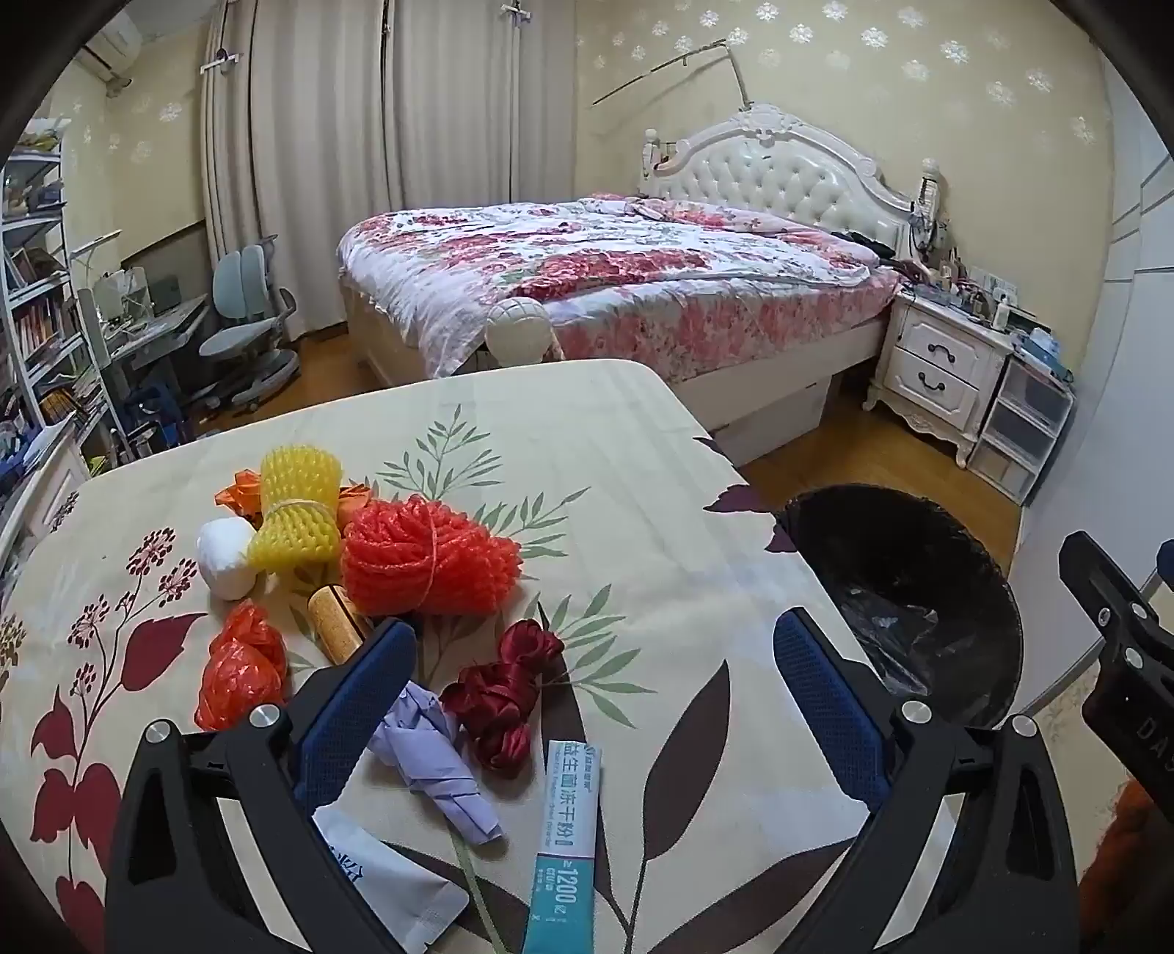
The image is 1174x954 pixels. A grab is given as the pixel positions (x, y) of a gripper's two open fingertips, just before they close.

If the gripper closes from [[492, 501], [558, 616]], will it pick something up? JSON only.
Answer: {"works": false, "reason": "slips"}

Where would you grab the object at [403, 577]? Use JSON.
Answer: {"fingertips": [[370, 640], [479, 506]]}

